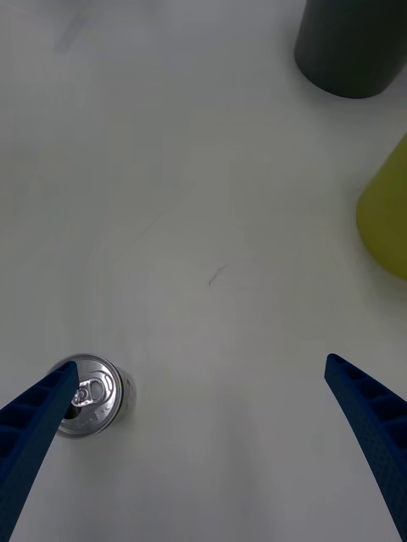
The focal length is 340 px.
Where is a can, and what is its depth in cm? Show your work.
Position in the image: (102, 394)
Opposite edges: (91, 354), (97, 432)
Span in the image = √((97 − 91)² + (432 − 354)²) = 78 px
Physical span ≈ 4.8 cm
Distance from the camera = focal length × physical span ÷ span in the image = 340 × 4.8 ÷ 78 = 20.9 cm
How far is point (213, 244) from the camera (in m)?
0.370
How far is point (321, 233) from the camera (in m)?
0.386
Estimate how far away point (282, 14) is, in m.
0.519
